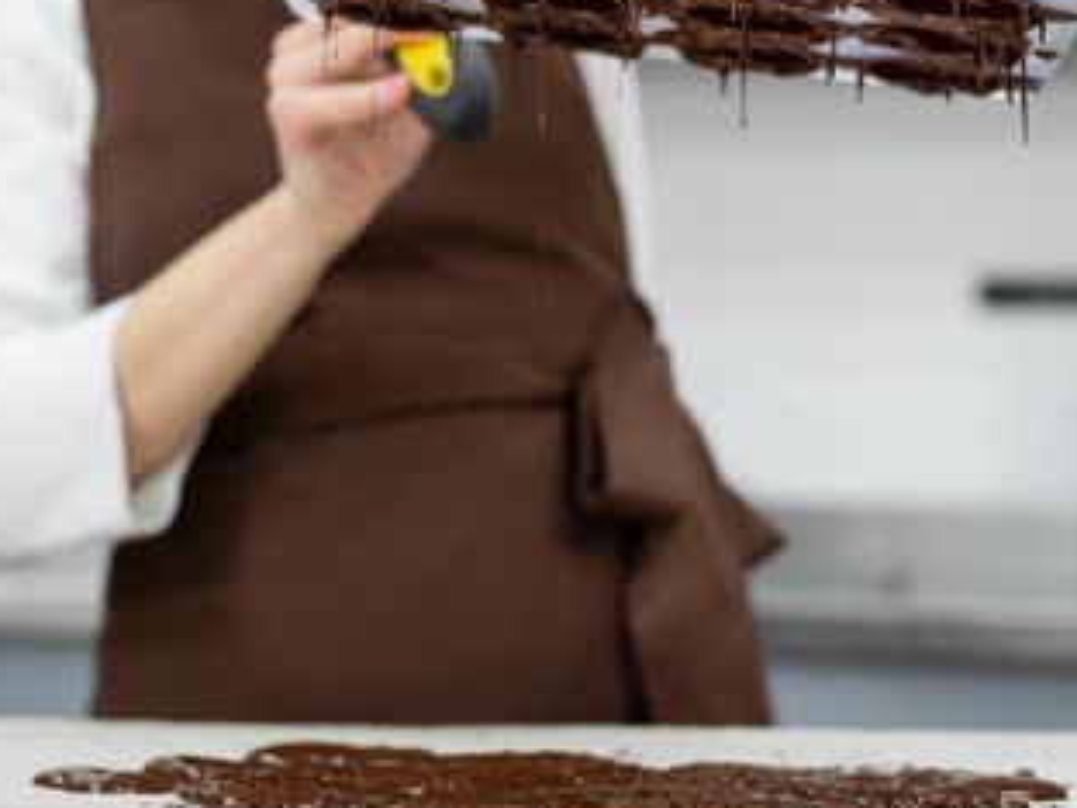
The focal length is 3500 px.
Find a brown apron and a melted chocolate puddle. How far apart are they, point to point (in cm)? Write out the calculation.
Brown apron: at (409, 412), depth ≈ 146.5 cm
Melted chocolate puddle: at (574, 792), depth ≈ 120.2 cm
Gap in the image plane ≈ 14.0 cm
Depth gap = 146.5 - 120.2 = 26.3 cm
Straight-line distance = √(gap in the image plane² + depth gap²) = √(14.0² + 26.3²) = 29.8 cm
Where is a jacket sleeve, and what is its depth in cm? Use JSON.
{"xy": [12, 264], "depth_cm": 146.9}
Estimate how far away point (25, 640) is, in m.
2.084
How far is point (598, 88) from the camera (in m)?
1.558
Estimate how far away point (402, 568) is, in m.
1.457
